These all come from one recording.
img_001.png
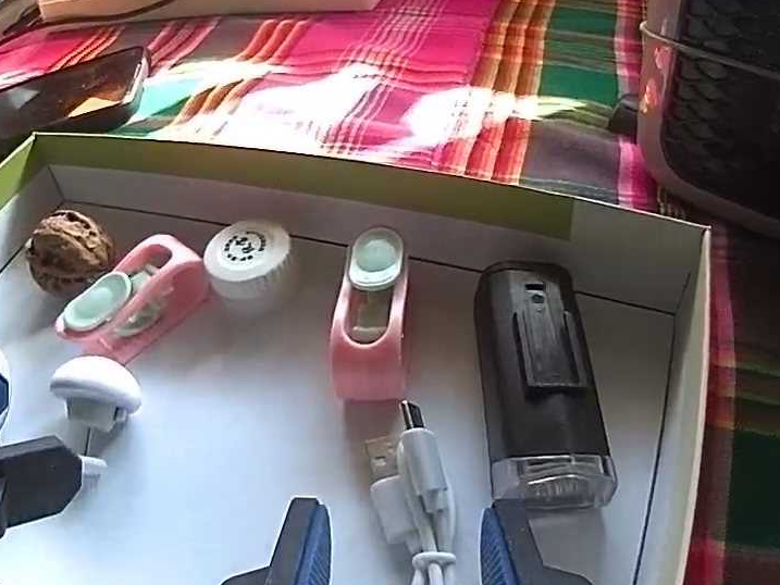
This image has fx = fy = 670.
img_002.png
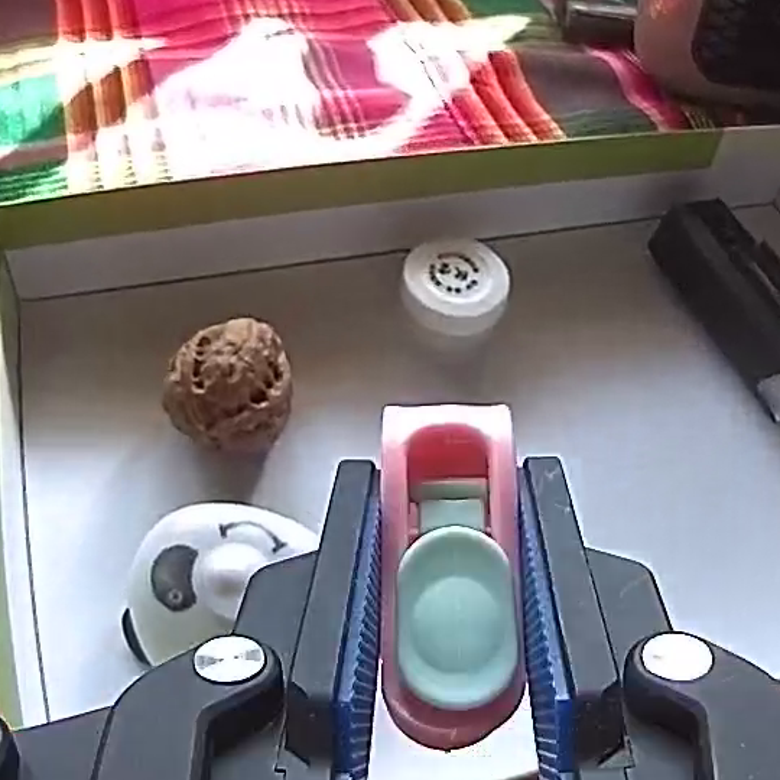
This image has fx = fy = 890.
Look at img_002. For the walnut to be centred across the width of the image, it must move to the right.
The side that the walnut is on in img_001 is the left.
